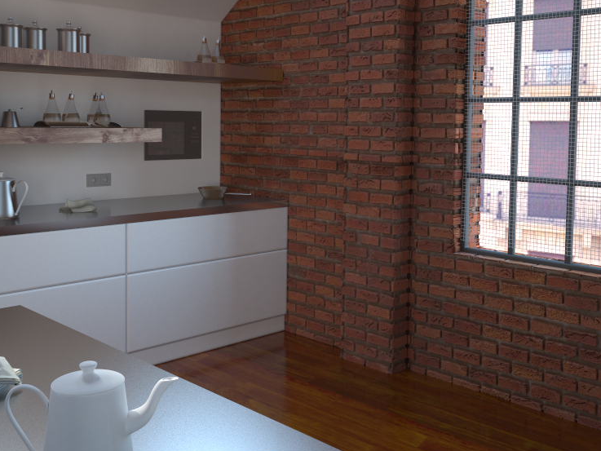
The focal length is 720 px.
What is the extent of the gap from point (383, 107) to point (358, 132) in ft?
0.74

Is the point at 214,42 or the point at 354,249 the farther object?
the point at 214,42

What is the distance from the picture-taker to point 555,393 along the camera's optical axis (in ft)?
11.3

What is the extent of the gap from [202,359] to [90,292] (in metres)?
0.81

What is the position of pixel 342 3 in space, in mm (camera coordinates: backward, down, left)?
(-4180, -1322, -247)

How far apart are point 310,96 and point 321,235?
0.87 m

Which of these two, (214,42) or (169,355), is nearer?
(169,355)

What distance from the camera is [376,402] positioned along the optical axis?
362 centimetres

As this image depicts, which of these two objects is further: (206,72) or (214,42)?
(214,42)

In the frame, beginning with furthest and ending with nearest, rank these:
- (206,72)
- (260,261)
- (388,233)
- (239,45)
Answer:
(239,45) → (260,261) → (206,72) → (388,233)

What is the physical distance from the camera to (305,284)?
463cm

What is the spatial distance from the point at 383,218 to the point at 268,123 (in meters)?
1.24

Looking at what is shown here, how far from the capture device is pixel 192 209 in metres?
4.16

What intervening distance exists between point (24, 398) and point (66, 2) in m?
3.49

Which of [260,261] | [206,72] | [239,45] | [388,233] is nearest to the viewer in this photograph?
[388,233]

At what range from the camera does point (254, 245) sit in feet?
14.8

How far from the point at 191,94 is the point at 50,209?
133 cm

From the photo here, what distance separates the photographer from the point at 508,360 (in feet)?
11.9

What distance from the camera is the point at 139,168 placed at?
4702mm

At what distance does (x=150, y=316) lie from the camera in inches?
159

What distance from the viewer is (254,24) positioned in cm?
476

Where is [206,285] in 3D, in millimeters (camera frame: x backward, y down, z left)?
(-4295, 346, 551)

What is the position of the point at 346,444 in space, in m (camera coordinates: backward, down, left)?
(-3.17, 0.93, -0.20)
